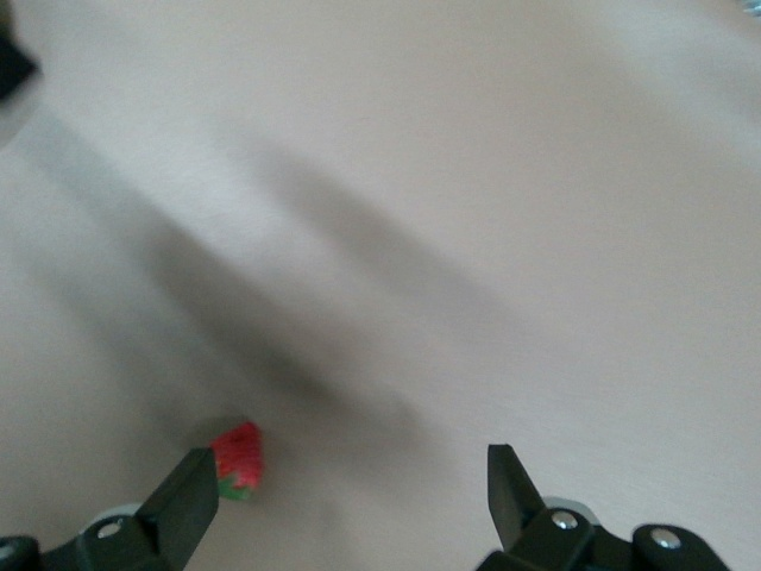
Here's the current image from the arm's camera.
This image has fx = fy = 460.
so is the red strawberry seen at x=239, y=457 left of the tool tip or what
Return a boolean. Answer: True
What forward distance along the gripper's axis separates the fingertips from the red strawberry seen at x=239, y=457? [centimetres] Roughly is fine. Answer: 6
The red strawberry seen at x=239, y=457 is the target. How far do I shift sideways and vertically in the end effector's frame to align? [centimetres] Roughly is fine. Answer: 6 to the left; 3 down
